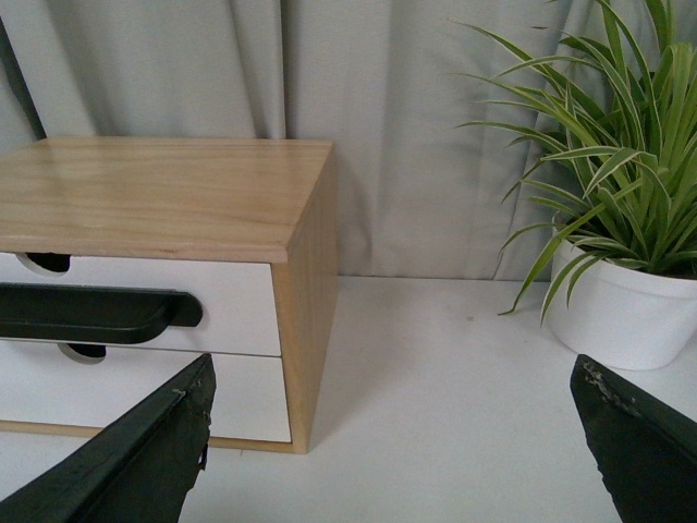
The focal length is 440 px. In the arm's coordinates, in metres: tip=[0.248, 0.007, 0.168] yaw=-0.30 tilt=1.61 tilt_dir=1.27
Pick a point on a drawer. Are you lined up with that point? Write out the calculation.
Drawer: pixel (237, 324)
Going straight down, the gripper lands: below the picture
Error right in the picture ≈ -0.088 m
Error up in the picture ≈ 0.173 m
Picture right, in the arm's axes = (cos(yaw), sin(yaw)) = (cos(-0.30), sin(-0.30)) = (0.955, -0.296)
Picture up, in the arm's axes = (-sin(yaw), cos(yaw)) = (0.296, 0.955)
Move = error right × picture right + error up × picture up = -0.088 × (0.955, -0.296) + 0.173 × (0.296, 0.955) = (-0.033, 0.191) m
New position = tip + move = (0.248, 0.007) + (-0.033, 0.191) = (0.215, 0.198) m
Length of the move = √((-0.033)² + 0.191²) = 0.194 m
Lined up (within 0.02 m)? 0.194 ≥ 0.02, so no
